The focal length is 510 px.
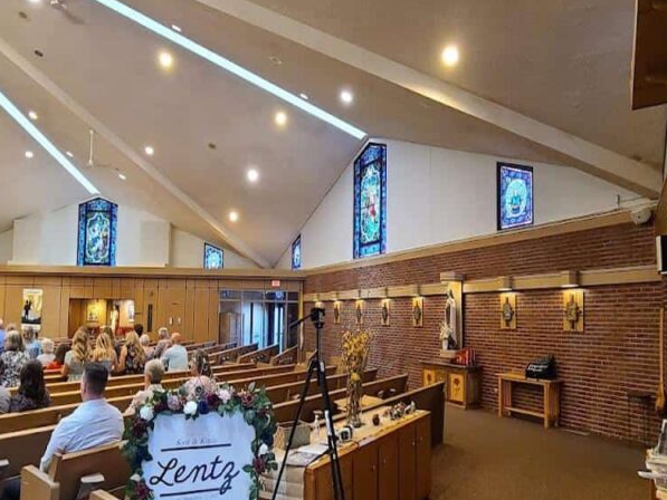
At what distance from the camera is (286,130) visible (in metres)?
10.5

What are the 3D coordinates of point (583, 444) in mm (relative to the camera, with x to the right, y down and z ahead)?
(3016, 2355, 6057)

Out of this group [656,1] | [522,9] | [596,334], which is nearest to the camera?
[656,1]

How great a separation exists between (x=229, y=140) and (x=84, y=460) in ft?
28.6

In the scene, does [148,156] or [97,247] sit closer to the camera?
[148,156]

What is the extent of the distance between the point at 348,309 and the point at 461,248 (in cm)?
420

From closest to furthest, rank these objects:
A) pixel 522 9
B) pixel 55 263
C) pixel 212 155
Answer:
1. pixel 522 9
2. pixel 212 155
3. pixel 55 263

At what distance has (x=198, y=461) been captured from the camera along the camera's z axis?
2237 mm

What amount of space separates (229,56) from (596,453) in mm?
7404

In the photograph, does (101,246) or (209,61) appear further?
(101,246)

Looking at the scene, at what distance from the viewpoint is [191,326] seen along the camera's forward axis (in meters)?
15.4

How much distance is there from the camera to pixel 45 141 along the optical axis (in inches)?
522

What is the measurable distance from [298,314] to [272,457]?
1285cm

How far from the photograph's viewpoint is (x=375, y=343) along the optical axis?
1117cm

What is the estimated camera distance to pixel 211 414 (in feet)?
7.46

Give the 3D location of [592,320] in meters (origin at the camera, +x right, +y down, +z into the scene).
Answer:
(3.43, 0.95, 6.74)

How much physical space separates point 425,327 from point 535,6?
6518mm

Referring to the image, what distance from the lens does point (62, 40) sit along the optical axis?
889 centimetres

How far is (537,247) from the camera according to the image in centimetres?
754

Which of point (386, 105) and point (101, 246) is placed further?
point (101, 246)

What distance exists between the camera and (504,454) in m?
5.58

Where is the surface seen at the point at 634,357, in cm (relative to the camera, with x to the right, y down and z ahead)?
(371, 134, 626)

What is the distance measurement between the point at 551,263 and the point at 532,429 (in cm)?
231
